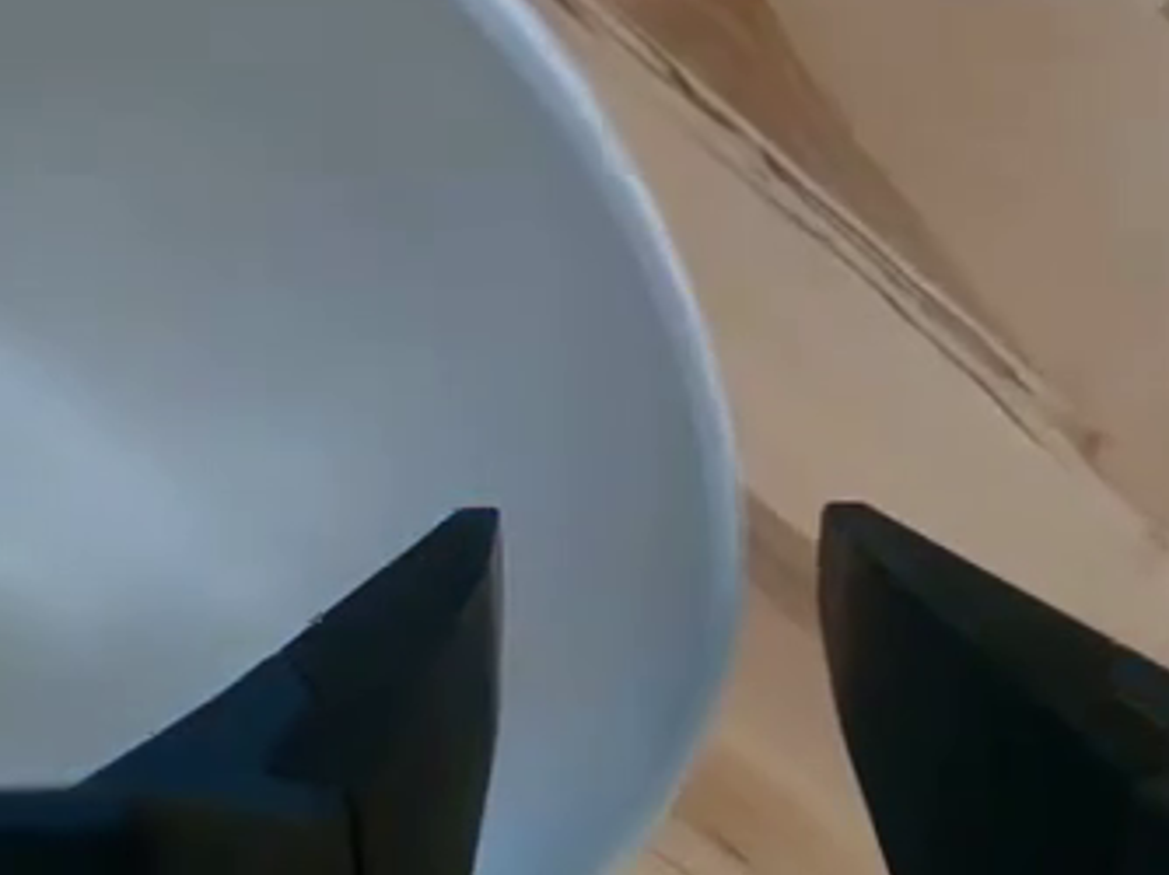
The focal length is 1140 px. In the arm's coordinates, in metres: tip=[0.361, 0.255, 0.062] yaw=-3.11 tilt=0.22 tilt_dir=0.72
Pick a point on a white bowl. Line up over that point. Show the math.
White bowl: pixel (50, 253)
Going straight down, the gripper lands at: (719, 265)
Offset right in the picture ≈ -0.089 m
Offset up in the picture ≈ 0.008 m
Picture right, in the arm's axes = (cos(yaw), sin(yaw)) = (cos(-3.11), sin(-3.11)) = (-1.000, -0.032)
Picture up, in the arm's axes = (-sin(yaw), cos(yaw)) = (0.032, -1.000)
Move = offset right * picture right + offset up * picture up = -0.089 * (-1.000, -0.032) + 0.008 * (0.032, -1.000) = (0.089, -0.005) m
New position = tip + move = (0.361, 0.255) + (0.089, -0.005) = (0.450, 0.250) m
Length of the move = sqrt(0.089^2 + (-0.005)^2) = 0.089 m
Lined up to begin with (within 0.02 m)? 0.089 >= 0.02, so no
